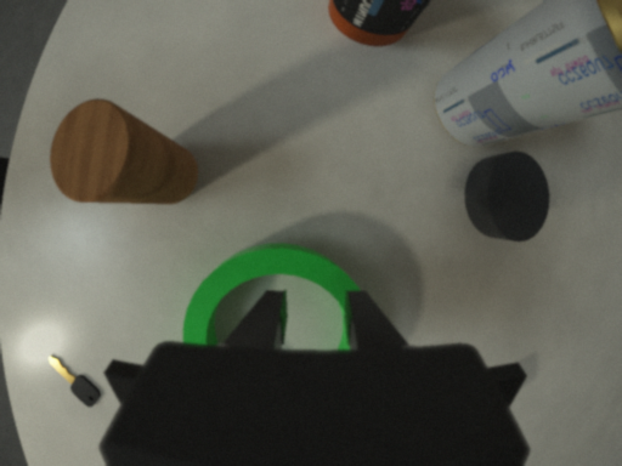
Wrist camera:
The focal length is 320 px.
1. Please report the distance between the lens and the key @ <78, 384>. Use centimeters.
16.5 cm
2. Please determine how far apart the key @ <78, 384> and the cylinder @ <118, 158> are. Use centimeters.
18.8 cm
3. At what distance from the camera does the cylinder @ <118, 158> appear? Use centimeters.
8.2 cm
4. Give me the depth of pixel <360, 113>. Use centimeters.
17.4 cm
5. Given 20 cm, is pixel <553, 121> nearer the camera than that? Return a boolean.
True
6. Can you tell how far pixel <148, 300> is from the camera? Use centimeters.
17.0 cm
